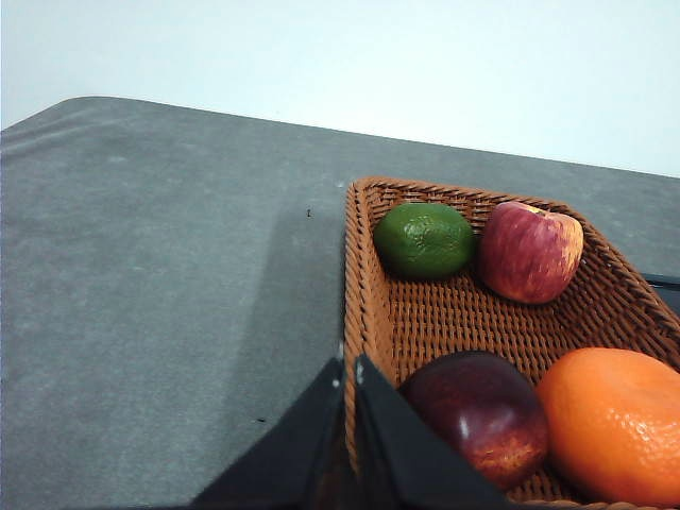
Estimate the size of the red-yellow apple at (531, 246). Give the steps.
True span ~ 6.7 cm
Opposite edges: (517, 300), (541, 209)
Span in the image = sqrt((541 - 517)**2 + (300 - 209)**2) = 94 px
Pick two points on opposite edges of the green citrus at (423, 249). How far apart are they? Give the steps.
True span ~ 5.7 cm
Opposite edges: (423, 203), (423, 278)
Span in the image = 278 - 203 = 75 px
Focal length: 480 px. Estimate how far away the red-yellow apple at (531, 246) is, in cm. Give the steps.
Depth = focal length * true span / span in the image = 480 * 6.7 / 94 = 34.2 cm
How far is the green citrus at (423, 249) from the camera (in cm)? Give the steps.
Depth = focal length * true span / span in the image = 480 * 5.7 / 75 = 36.5 cm
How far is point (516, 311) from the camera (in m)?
0.360
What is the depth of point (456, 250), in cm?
35.9
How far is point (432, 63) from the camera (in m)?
0.677
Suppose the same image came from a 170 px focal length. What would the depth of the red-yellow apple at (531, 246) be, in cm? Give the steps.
Depth = focal length * true span / span in the image = 170 * 6.7 / 94 = 12.1 cm
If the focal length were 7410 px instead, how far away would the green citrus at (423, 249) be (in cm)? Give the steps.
Depth = focal length * true span / span in the image = 7410 * 5.7 / 75 = 563.2 cm
